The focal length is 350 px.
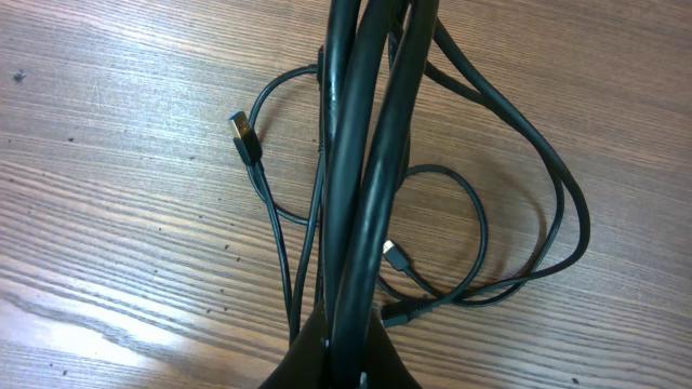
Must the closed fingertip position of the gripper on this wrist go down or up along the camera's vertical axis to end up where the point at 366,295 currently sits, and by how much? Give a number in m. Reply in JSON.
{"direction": "up", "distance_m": 0.016}

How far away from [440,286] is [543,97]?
187mm

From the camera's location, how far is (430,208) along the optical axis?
30.2cm

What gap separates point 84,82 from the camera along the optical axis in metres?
0.291

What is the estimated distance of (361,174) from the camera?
64mm

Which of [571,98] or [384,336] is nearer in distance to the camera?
[384,336]

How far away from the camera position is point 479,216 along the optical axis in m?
0.302

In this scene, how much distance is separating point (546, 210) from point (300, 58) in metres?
0.250

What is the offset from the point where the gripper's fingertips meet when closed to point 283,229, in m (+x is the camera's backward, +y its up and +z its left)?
(-0.205, 0.005, 0.053)

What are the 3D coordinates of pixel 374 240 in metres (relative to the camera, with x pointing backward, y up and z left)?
(-0.061, -0.008, -0.005)

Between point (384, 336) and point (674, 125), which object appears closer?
point (384, 336)

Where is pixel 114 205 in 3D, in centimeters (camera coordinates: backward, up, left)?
(-29.5, -0.9, 19.8)

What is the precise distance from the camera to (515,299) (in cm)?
30.7

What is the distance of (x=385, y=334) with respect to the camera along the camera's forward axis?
2.91 inches

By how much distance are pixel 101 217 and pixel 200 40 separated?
0.565 feet

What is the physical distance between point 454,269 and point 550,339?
0.109 metres

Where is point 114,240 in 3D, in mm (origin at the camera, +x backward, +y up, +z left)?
(-296, -38, 199)

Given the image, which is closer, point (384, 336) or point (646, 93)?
point (384, 336)

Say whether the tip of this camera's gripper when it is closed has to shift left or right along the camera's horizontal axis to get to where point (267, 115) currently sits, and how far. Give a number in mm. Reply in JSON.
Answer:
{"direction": "left", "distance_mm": 66}

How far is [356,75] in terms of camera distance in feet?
0.204

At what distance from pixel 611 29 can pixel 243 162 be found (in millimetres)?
337

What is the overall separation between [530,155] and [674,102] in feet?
0.447

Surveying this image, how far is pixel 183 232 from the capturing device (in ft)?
0.976

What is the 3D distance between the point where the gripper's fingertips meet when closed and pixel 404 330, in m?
0.233

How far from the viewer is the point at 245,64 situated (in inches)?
11.57
